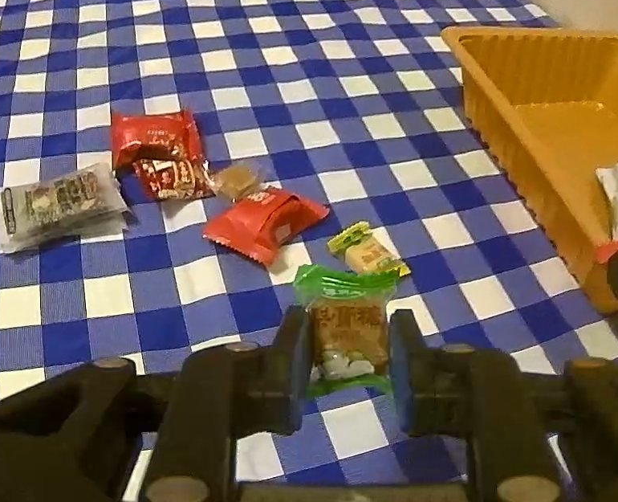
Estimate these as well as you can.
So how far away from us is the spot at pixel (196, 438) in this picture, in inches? 3.0 in
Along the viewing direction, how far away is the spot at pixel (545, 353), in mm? 335 mm
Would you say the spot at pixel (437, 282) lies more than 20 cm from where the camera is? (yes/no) yes
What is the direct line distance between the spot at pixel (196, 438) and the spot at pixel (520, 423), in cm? 4.3 cm
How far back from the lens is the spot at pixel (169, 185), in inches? 14.7 in
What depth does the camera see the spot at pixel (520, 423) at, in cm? 7.6 cm
